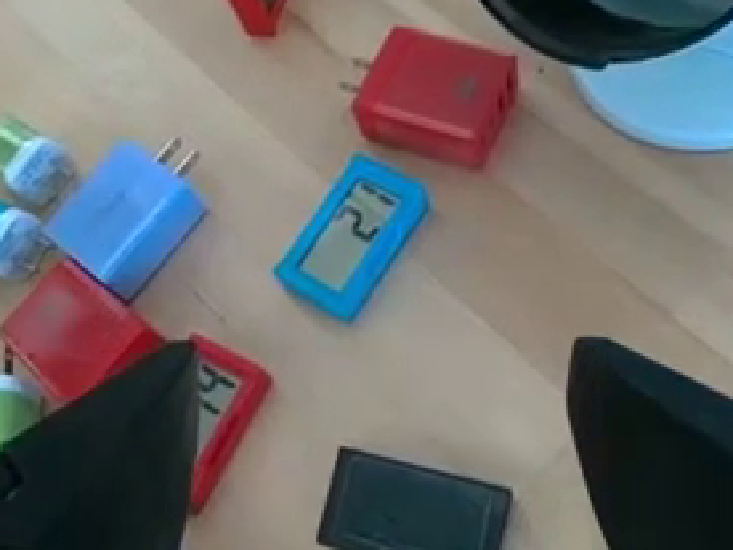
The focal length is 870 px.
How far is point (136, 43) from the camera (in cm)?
44.8
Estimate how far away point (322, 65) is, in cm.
40.8
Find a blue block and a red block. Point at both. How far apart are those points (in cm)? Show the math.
Blue block: at (131, 213), depth ≈ 37.0 cm
Red block: at (436, 94), depth ≈ 35.2 cm
Gap across the image ≈ 13.7 cm
Depth gap = 37.0 − 35.2 = 1.8 cm
Total distance = √(gap across the image² + depth gap²) = √(13.7² + 1.8²) = 13.8 cm
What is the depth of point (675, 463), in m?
0.081
